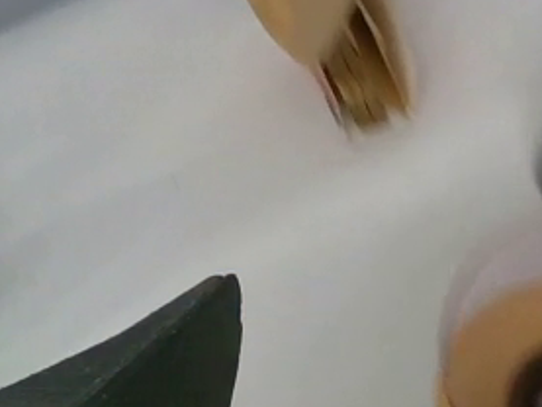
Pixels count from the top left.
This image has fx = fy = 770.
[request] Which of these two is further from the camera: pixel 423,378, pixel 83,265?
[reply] Pixel 83,265
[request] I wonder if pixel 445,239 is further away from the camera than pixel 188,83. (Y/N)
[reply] N
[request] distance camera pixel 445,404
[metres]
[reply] 0.32 meters
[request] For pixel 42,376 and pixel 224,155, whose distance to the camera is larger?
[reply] Pixel 224,155
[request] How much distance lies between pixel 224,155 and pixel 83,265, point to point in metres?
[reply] 0.12 meters
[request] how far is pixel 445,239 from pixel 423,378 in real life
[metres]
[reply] 0.10 meters
